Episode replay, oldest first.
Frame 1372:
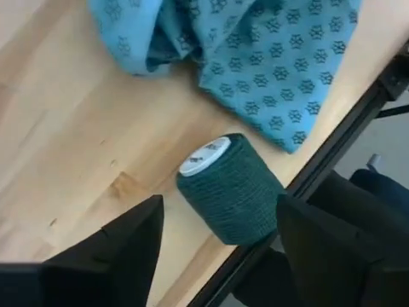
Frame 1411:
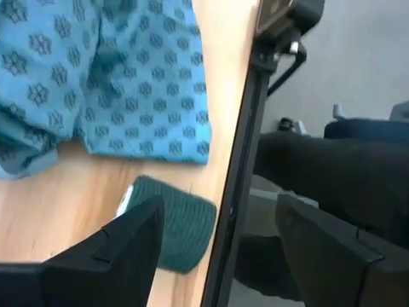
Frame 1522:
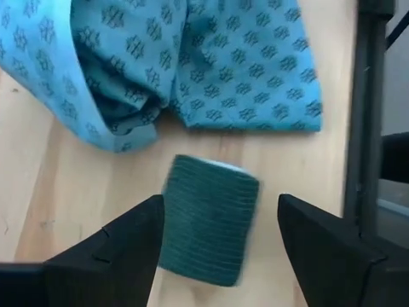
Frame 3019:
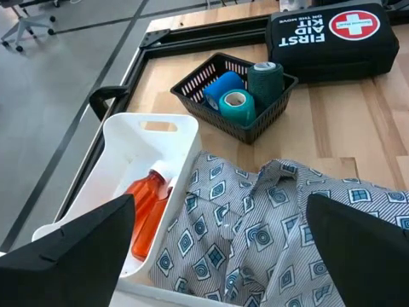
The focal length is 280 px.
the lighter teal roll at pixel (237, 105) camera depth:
36.6 centimetres
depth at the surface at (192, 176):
29.5 centimetres
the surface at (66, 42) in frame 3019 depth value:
289.1 centimetres
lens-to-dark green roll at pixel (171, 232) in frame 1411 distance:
15.3 centimetres
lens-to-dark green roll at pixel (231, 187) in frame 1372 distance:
14.3 centimetres
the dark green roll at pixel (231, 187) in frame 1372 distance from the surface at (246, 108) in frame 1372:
5.5 centimetres
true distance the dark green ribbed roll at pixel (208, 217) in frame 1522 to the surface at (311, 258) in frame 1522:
7.4 centimetres
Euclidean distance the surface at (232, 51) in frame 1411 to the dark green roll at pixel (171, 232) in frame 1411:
14.8 centimetres
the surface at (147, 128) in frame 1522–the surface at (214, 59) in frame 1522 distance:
6.3 centimetres
